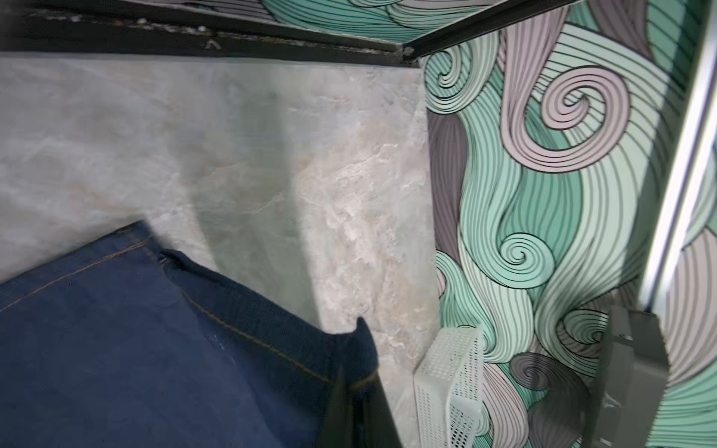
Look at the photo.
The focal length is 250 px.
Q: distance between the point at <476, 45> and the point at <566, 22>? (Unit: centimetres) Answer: About 13.3 centimetres.
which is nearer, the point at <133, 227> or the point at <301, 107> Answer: The point at <133, 227>.
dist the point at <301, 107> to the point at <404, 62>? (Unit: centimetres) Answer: About 35.0 centimetres.
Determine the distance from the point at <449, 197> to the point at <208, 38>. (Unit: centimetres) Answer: About 53.7 centimetres.
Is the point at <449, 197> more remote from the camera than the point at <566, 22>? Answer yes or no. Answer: Yes.
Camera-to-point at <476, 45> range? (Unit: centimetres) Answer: About 47.9 centimetres.
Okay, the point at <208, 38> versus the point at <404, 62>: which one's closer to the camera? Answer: The point at <208, 38>.
